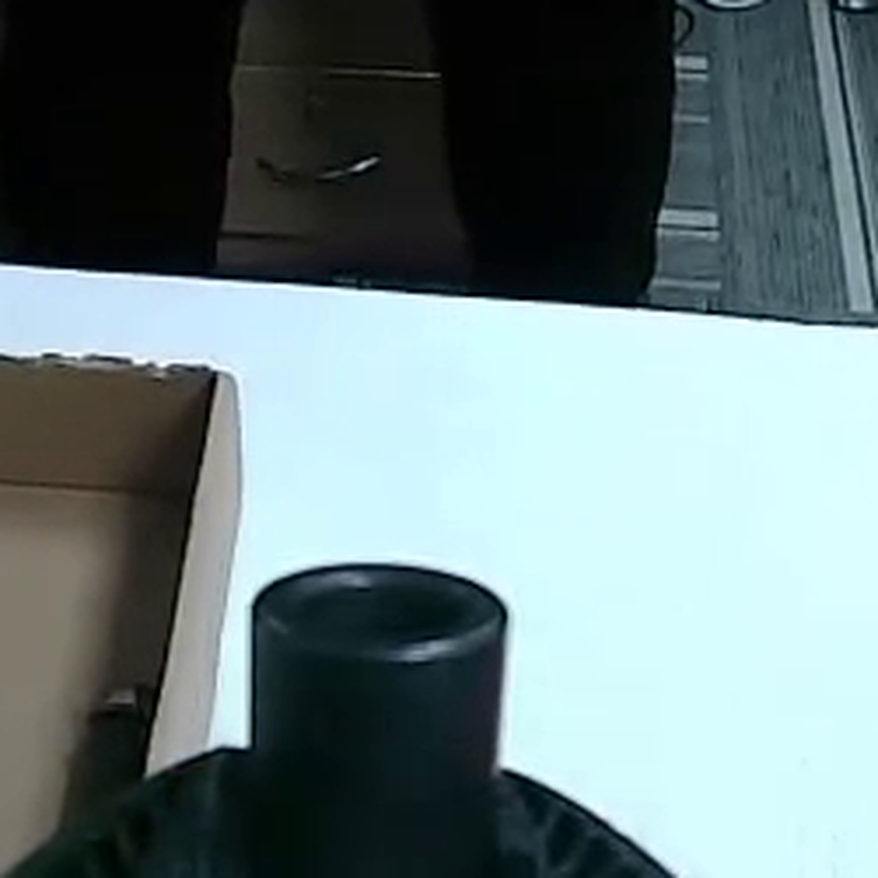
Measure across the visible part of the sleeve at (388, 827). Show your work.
Physical size ≈ 2.3 cm
Edge pixels: (244, 825), (499, 829)
Size in the image = √((499 - 244)² + (829 - 825)²) = 255 px
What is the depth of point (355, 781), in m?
0.132
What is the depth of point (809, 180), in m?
1.412
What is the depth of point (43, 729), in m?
0.381
